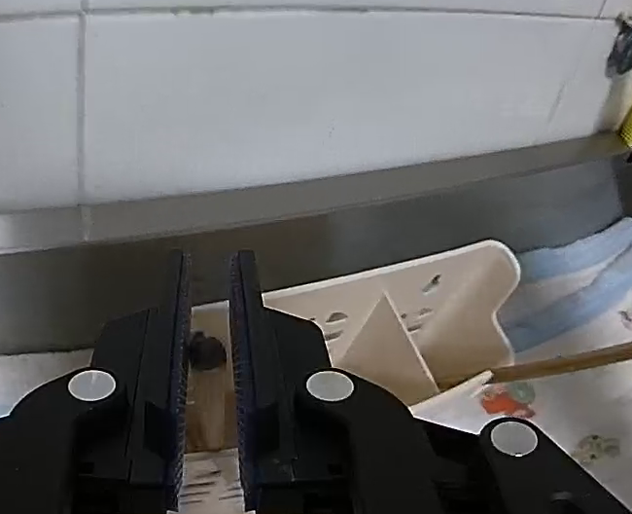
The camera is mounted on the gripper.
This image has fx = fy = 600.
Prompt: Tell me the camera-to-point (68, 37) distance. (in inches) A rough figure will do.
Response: approx. 9 inches

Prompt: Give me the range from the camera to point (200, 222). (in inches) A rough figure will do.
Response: approx. 12 inches

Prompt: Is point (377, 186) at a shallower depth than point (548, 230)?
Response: yes

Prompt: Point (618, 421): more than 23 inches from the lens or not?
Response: no

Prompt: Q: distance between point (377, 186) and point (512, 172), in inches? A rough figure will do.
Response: approx. 4 inches

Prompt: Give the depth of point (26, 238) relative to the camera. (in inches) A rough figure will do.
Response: approx. 10 inches

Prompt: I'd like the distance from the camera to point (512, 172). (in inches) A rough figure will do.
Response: approx. 16 inches

